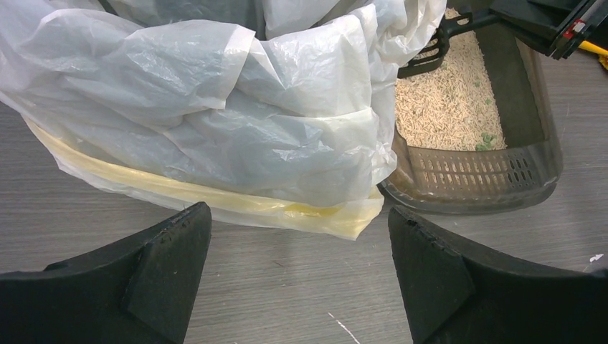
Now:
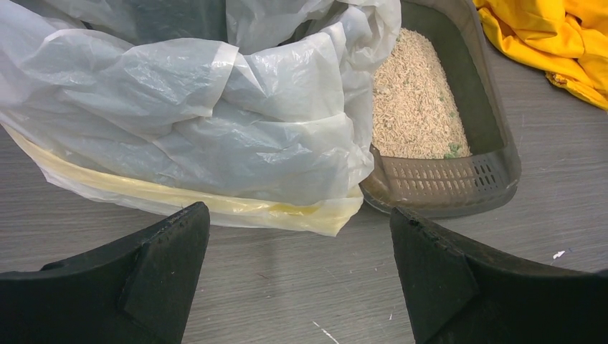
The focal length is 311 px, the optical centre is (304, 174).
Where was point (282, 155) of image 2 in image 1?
[300, 152]
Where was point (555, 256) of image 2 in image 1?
[592, 259]
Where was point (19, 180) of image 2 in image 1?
[44, 159]
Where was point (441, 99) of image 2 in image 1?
[476, 84]
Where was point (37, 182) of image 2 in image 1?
hidden
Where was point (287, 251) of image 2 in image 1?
[305, 240]
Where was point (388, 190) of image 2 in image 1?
[413, 183]
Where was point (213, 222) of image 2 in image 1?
[224, 220]
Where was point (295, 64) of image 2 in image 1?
[318, 52]
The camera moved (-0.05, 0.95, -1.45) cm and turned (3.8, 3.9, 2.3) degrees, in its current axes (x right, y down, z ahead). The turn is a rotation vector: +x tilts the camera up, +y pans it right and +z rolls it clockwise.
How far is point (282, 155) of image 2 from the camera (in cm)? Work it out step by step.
In image 1: (300, 152)
Lens distortion: small
Corrected for the turn = (300, 152) rotated by (-3.8, -3.9, -2.3) degrees = (278, 173)
Parallax in y = 173 - 155 = 18 px
Pixels from centre = 173 - 174 = -1 px
Depth = (focal length * move down - pixels from centre * move ahead) / parallax = (311 * 0.95 - (-1) * (-1.45)) / 18 = (295.45 - 1.45) / 18 = 294 / 18 = 16.3 cm
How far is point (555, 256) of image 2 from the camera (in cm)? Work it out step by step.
In image 1: (592, 259)
Lens distortion: small
Corrected for the turn = (592, 259) rotated by (-3.8, -3.9, -2.3) degrees = (563, 265)
Parallax in y = 265 - 256 = 9 px, too small to triangulate
Estimated depth ≈ 46.9 cm
